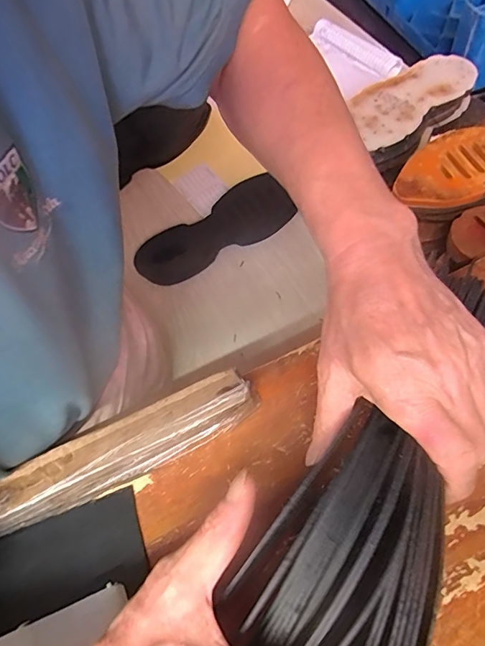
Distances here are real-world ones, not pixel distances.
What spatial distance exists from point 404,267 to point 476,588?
212mm

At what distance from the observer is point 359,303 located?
241mm

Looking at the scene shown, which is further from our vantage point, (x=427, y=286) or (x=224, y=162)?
(x=224, y=162)

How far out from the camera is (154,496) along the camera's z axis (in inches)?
13.08

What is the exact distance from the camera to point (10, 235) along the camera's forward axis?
240 mm

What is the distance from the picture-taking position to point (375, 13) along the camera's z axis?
1058mm

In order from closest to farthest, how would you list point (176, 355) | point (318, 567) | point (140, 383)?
point (318, 567) → point (140, 383) → point (176, 355)

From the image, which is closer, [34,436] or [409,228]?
[409,228]

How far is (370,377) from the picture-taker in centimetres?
23.0

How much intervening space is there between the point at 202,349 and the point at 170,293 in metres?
0.107

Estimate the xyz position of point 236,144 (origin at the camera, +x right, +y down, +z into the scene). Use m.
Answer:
(-0.007, -0.285, 0.730)

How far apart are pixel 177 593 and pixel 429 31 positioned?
117.0 cm

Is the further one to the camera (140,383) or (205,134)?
(205,134)

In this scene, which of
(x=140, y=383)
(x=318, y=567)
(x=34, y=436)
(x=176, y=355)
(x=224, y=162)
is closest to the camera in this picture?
(x=318, y=567)

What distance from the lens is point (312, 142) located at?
0.281m

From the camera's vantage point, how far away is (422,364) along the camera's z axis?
219 millimetres

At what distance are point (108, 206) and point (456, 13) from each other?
1044 millimetres

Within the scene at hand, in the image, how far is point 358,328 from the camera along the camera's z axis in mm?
239

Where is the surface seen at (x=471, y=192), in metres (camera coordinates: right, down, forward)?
(0.267, -0.151, 0.494)

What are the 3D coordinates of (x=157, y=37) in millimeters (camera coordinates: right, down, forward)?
(-48, -167, 275)

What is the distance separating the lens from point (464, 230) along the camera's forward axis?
18.49 inches

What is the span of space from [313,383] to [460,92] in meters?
0.540

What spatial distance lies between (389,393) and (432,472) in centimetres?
4.8
